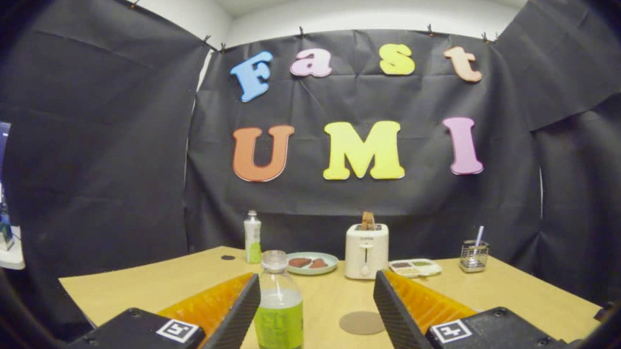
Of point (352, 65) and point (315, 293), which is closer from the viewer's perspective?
point (315, 293)

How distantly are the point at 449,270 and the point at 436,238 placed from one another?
0.916ft

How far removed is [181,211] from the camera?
1011mm

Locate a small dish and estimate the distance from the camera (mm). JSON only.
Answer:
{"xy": [415, 266], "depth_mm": 620}

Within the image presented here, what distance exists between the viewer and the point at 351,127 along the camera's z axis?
3.305 feet

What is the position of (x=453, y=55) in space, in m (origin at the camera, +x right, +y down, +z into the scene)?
(0.801, -0.784, 0.947)

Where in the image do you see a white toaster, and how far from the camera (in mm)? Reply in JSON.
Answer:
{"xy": [367, 250], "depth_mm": 593}

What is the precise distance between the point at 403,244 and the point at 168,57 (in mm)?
1557

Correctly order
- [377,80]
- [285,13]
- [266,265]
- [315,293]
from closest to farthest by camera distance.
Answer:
1. [266,265]
2. [315,293]
3. [377,80]
4. [285,13]

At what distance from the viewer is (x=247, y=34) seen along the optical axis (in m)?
1.50

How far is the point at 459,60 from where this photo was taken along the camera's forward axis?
0.93 meters

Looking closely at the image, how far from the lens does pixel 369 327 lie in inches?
12.59

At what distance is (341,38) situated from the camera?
1126mm

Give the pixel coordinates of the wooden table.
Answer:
(517, 293)

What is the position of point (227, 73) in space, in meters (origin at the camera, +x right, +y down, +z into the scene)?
(-0.506, -0.707, 1.216)

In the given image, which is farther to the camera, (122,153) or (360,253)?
(122,153)

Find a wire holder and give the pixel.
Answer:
(473,255)

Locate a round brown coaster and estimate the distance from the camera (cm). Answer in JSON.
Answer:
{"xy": [361, 322], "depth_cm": 34.2}

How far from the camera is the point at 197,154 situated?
106.8 centimetres

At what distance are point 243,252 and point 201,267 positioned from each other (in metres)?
0.26

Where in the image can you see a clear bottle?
[279,312]

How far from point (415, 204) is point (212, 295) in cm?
89.6

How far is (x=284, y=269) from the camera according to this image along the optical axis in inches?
9.25
